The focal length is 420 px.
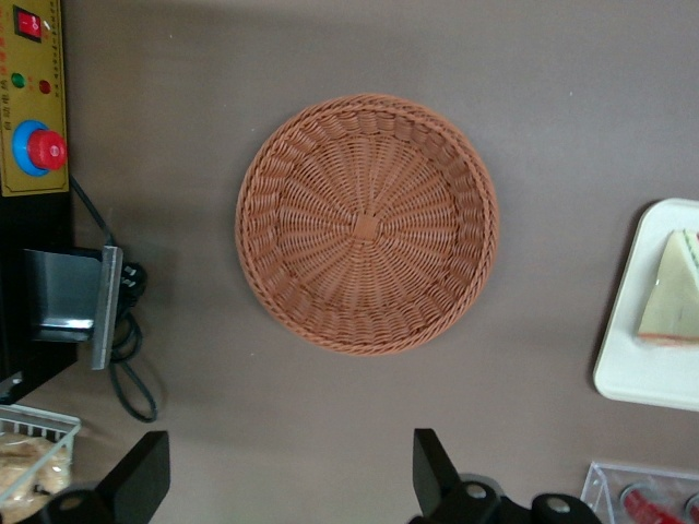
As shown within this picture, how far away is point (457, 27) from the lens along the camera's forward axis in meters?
0.471

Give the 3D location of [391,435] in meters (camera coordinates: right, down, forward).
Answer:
(0.055, 0.235, 0.593)

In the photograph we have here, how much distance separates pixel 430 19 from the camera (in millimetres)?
470

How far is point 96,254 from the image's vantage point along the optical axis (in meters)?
0.486

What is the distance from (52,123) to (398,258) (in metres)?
0.426

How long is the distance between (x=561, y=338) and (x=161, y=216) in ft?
1.771

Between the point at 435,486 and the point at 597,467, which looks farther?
the point at 597,467

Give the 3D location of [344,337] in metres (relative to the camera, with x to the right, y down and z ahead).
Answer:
(-0.010, 0.086, 0.516)

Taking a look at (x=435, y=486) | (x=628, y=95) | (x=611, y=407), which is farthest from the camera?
(x=611, y=407)

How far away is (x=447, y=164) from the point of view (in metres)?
0.475

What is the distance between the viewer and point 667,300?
522 mm

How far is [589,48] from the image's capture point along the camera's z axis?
471mm

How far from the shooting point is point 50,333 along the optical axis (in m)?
0.489

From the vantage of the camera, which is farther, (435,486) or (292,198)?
(292,198)

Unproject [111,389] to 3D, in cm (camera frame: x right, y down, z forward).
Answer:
(-34.1, 17.3, 59.6)

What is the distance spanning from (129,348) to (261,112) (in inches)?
14.25

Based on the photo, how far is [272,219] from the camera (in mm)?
508

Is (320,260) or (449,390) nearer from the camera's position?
(320,260)

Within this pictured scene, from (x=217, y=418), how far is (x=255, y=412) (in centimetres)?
5.5

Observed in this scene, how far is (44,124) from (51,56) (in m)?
0.078

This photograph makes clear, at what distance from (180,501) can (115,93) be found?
0.576m

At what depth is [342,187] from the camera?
50.3 cm

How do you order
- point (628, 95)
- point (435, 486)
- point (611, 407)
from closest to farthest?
point (435, 486)
point (628, 95)
point (611, 407)
